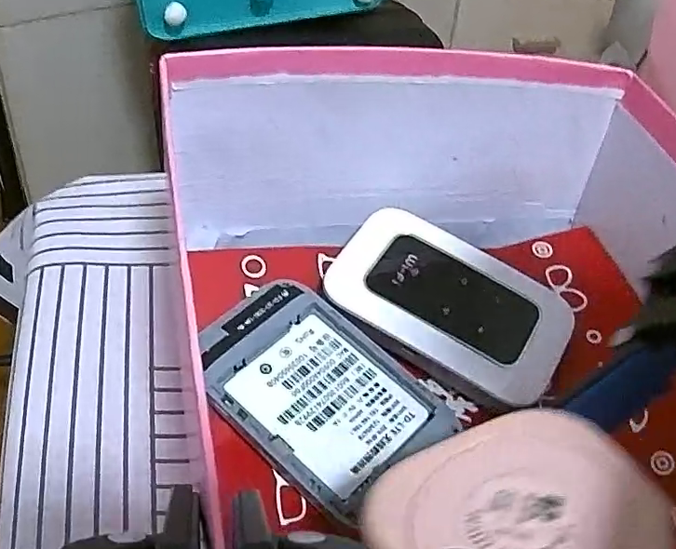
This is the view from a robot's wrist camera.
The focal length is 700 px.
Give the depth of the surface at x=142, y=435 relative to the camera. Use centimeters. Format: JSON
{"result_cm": 24.2}

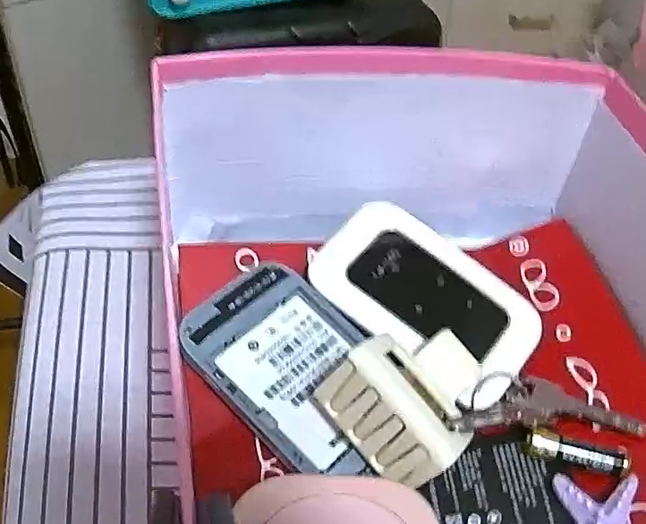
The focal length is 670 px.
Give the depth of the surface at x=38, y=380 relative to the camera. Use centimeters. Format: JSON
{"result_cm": 25.8}

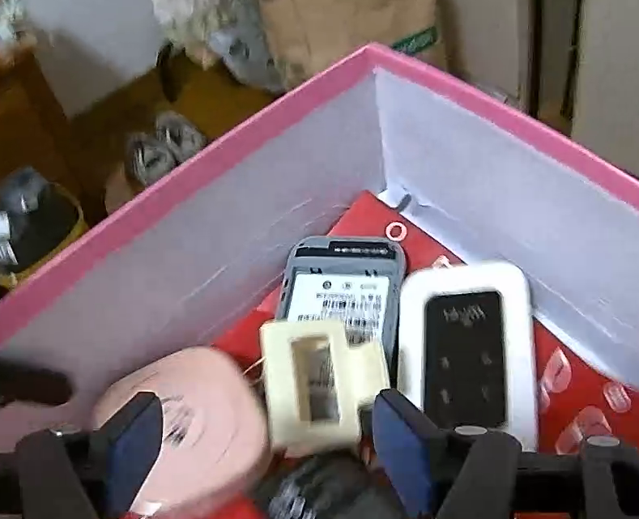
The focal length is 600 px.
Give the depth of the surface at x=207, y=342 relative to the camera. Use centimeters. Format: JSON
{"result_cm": 30.3}

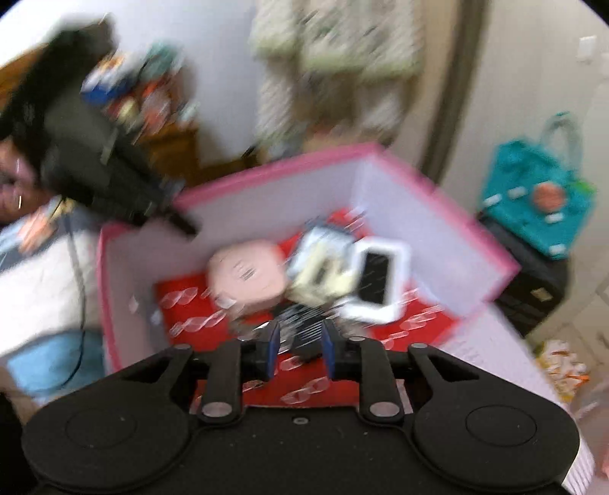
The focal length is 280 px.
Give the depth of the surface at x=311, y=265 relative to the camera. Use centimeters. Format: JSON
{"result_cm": 26.5}

